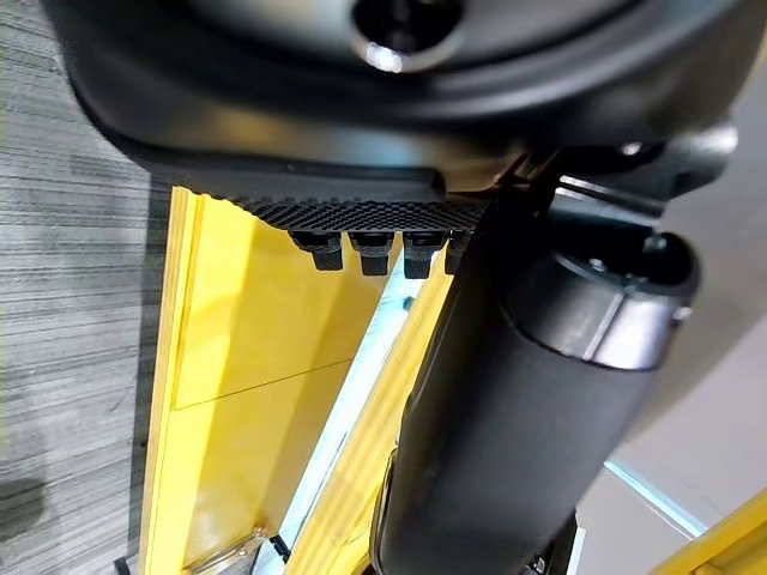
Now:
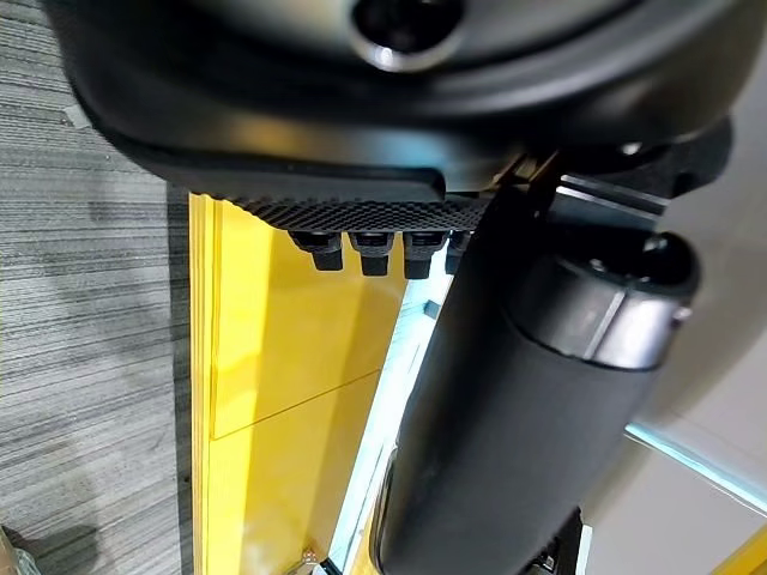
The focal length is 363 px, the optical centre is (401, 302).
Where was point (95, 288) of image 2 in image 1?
[67, 242]
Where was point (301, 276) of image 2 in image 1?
[282, 258]
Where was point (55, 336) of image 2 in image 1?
[20, 286]
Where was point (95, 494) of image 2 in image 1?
[46, 448]
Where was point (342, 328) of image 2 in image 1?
[317, 314]
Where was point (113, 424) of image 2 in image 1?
[72, 382]
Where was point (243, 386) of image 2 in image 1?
[210, 360]
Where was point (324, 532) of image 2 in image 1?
[277, 509]
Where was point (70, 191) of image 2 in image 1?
[51, 140]
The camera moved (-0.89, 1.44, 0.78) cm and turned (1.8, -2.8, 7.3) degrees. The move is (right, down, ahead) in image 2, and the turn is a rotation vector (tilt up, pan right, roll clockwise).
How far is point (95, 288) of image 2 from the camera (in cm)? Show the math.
Same point in image 1: (67, 242)
Lens distortion: small
Corrected for the turn = (67, 242) rotated by (-1.8, 2.8, -7.3) degrees = (95, 296)
Shift in y = 296 − 288 = 8 px, too small to triangulate
Estimated depth ≈ 62.3 cm
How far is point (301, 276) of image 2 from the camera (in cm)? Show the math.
Same point in image 1: (282, 258)
Lens distortion: small
Corrected for the turn = (282, 258) rotated by (-1.8, 2.8, -7.3) degrees = (298, 284)
Shift in y = 284 − 276 = 8 px, too small to triangulate
Estimated depth ≈ 63.7 cm
